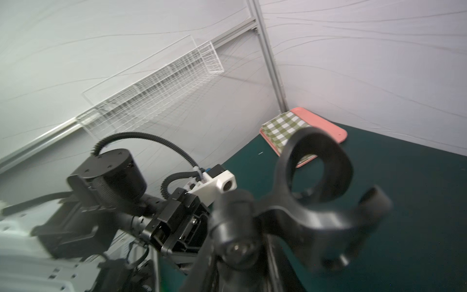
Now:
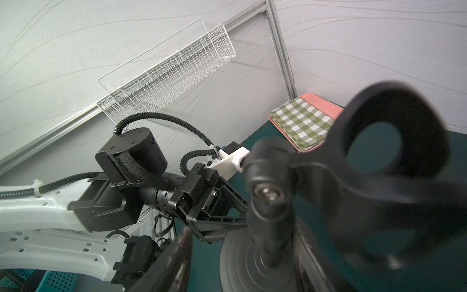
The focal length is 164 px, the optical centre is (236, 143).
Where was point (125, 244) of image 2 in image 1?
[99, 269]
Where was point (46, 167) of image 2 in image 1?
[22, 182]
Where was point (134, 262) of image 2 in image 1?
[106, 290]
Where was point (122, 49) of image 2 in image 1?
[109, 62]
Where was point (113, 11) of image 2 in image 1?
[101, 25]
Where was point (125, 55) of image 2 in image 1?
[112, 69]
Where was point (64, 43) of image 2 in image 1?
[48, 56]
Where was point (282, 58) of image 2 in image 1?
[272, 72]
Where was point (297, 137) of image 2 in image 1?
hidden
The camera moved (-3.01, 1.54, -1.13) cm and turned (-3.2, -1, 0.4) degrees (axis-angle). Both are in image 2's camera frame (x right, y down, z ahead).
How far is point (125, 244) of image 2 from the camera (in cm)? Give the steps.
In image 1: (99, 269)
Lens distortion: small, but non-square pixels can throw off triangulation
Estimated depth: about 35.8 cm
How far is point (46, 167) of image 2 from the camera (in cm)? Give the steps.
In image 1: (22, 182)
Lens distortion: small
With the camera's turn undone = (22, 182) rotated by (3.2, 1, -0.4) degrees = (32, 173)
Disparity in x = 32 - 46 = -14 px
Pixels from centre = 32 - 236 = -204 px
Depth = (focal length * move right - pixels from centre * move ahead) / disparity = (164 * (-3.01) - (-204) * (-1.13)) / (-14) = (-493.64 - 230.52) / (-14) = -724.16 / (-14) = 51.7 cm
